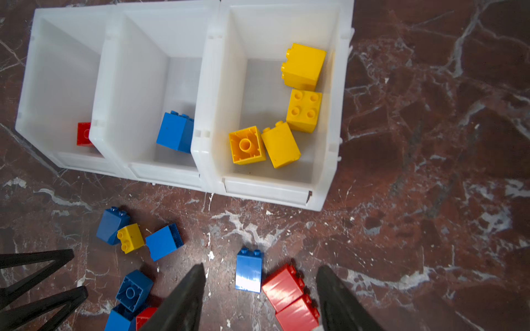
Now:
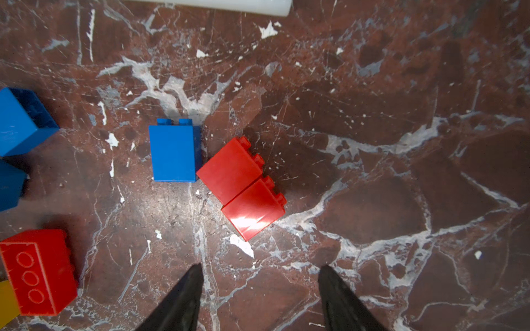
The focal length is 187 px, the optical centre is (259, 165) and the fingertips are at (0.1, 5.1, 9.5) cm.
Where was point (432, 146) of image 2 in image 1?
[427, 288]
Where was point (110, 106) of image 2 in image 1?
[213, 236]
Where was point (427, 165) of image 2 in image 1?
[425, 301]
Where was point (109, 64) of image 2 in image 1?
[217, 213]
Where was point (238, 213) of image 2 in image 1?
[286, 320]
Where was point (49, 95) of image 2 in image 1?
[182, 226]
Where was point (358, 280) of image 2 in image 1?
out of view
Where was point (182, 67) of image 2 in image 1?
[257, 219]
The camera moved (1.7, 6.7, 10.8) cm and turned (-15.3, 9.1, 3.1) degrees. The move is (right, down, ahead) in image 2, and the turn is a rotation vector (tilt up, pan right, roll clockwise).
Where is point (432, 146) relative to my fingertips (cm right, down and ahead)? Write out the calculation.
Same point in image 1: (427, 288)
Lens distortion: small, but non-square pixels can throw off triangulation
Depth by eye ≈ 14.3 cm
Right of the camera = (x - centre x) * depth / focal length = (432 - 259) * 14.3 / 187 = 13.2 cm
Down from the camera = (y - centre y) * depth / focal length = (146 - 165) * 14.3 / 187 = -1.5 cm
From the fingertips = (right, down, depth) - fingertips = (13.2, -1.5, 14.3) - (0.1, 5.1, 9.5) = (13.1, -6.6, 4.8) cm
Between the fingers? no
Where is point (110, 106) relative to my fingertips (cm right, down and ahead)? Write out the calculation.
Same point in image 1: (213, 236)
Lens distortion: small, but non-square pixels can throw off triangulation
Depth by eye ≈ 14.3 cm
Right of the camera ≈ -11.5 cm
Down from the camera ≈ -4.2 cm
From the fingertips = (right, down, depth) - fingertips = (-11.5, -4.2, 14.3) - (0.1, 5.1, 9.5) = (-11.6, -9.3, 4.8) cm
Between the fingers? no
